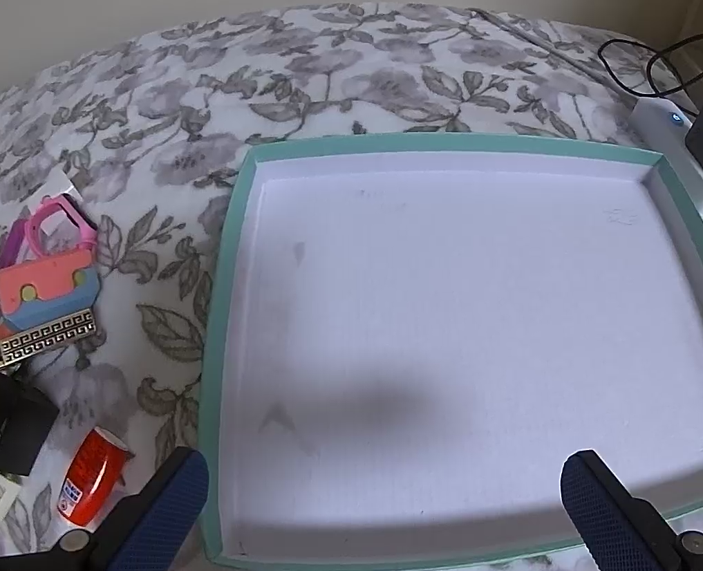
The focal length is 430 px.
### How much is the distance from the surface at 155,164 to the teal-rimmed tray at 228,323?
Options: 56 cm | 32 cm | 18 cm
18 cm

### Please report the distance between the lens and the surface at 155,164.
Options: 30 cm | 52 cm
30 cm

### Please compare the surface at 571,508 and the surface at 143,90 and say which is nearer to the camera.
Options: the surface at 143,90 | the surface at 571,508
the surface at 571,508

